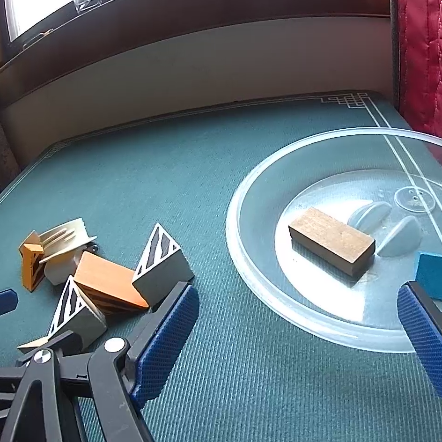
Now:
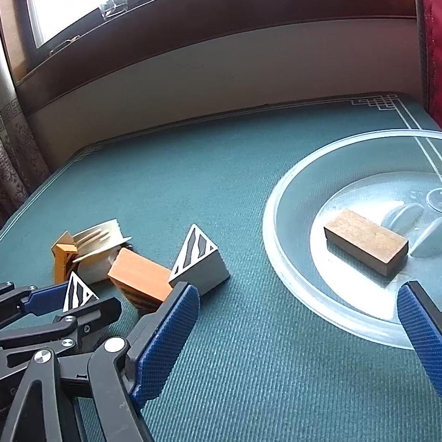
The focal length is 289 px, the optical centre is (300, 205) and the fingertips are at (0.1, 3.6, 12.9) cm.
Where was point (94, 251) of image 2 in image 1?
[60, 251]
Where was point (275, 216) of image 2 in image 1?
[239, 215]
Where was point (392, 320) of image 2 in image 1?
[360, 322]
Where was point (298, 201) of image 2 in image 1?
[264, 199]
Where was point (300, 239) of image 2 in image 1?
[264, 239]
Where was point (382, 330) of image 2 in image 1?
[349, 333]
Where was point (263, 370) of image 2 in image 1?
[229, 373]
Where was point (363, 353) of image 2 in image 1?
[330, 355]
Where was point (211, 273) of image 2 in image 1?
[175, 273]
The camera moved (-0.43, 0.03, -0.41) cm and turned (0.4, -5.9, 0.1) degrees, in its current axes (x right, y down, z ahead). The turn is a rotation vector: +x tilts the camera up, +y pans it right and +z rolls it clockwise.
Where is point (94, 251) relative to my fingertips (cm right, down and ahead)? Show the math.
In image 1: (60, 251)
Lens distortion: too large to triangulate
Estimated depth ≈ 20.3 cm
Right of the camera ≈ -18.0 cm
Down from the camera ≈ 4.1 cm
From the fingertips = (right, down, depth) - fingertips = (-18.0, 4.1, 20.3) - (0.1, 3.6, 12.9) = (-18.1, 0.5, 7.4) cm
Between the fingers? no
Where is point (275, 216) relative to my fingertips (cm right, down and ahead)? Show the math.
In image 1: (239, 215)
Lens distortion: small
With the camera's turn undone = (239, 215) rotated by (-0.4, 5.9, -0.1) degrees = (270, 217)
Disparity in x = 270 - 275 = -5 px, too small to triangulate
Estimated depth ≈ 20.5 cm
Right of the camera = (x - centre x) · depth / focal length = (275 - 300) · 20.5 / 289 = -1.8 cm
Down from the camera = (y - centre y) · depth / focal length = (216 - 205) · 20.5 / 289 = 0.8 cm
From the fingertips = (right, down, depth) - fingertips = (-1.8, 0.8, 20.5) - (0.1, 3.6, 12.9) = (-1.9, -2.8, 7.6) cm
Between the fingers? no
